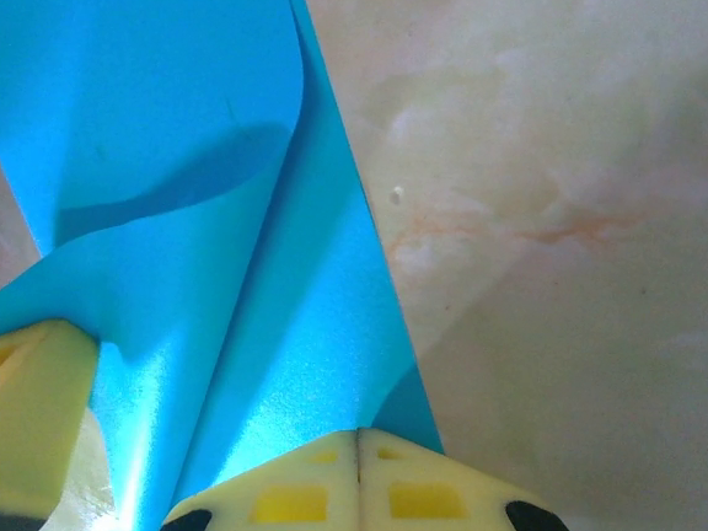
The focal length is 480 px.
Which is the far one, the spot at [417, 369] or the spot at [133, 403]? Answer in a sentence.
=> Of the pair the spot at [417, 369] and the spot at [133, 403], the one farther out is the spot at [133, 403].
Which is the far one, the spot at [459, 520] or the spot at [31, 246]? Answer in a sentence.
=> Of the pair the spot at [459, 520] and the spot at [31, 246], the one farther out is the spot at [31, 246].
Which is the far one, the spot at [665, 411] or the spot at [36, 250]? Answer in a sentence.
=> Of the pair the spot at [665, 411] and the spot at [36, 250], the one farther out is the spot at [36, 250].
Distance from camera to the spot at [60, 275]: does it exceed 2 inches? (yes/no)
=> yes
What's the straight distance from the spot at [417, 369] over to the spot at [31, 246]? Answer in a sentence.
=> The actual distance between the spot at [417, 369] and the spot at [31, 246] is close to 5 inches.
Straight-line distance, the spot at [60, 275] to the spot at [36, 250]? Answer in a sentence.
=> The direct distance between the spot at [60, 275] and the spot at [36, 250] works out to 2 inches.
